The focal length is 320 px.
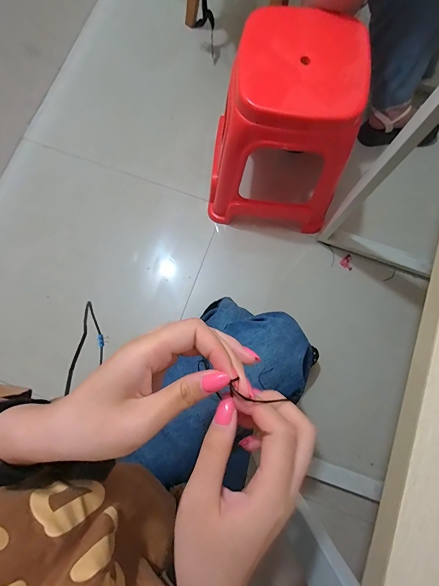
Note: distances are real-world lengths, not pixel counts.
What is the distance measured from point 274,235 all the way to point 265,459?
1.009 metres

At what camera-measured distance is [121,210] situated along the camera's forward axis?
117.6 cm

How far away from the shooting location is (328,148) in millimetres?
785

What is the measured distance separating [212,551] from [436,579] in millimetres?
188

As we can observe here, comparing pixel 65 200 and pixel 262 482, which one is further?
pixel 65 200

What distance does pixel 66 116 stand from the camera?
1248 mm

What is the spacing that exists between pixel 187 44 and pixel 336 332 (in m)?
1.310

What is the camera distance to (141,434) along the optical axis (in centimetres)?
18.6

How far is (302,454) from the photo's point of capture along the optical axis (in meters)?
0.200

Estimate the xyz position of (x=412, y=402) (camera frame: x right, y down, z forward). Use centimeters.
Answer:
(16.7, 9.4, 27.8)

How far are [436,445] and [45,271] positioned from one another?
1.210 metres

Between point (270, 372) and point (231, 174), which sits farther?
point (231, 174)

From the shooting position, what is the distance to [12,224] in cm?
116.4

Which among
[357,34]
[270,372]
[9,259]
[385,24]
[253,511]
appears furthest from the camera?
[9,259]

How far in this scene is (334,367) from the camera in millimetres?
1007

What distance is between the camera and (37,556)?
193 mm

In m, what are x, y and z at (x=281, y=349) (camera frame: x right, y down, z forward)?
(0.080, 0.073, 0.412)

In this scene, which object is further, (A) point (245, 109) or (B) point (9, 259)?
(B) point (9, 259)

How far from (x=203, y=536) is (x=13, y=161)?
143.8cm

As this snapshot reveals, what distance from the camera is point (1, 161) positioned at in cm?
118.8

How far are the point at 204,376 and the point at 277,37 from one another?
857 millimetres

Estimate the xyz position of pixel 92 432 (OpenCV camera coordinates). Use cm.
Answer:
(-7.1, 7.8, 17.9)

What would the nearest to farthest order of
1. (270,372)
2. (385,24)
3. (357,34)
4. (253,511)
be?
(253,511)
(270,372)
(357,34)
(385,24)
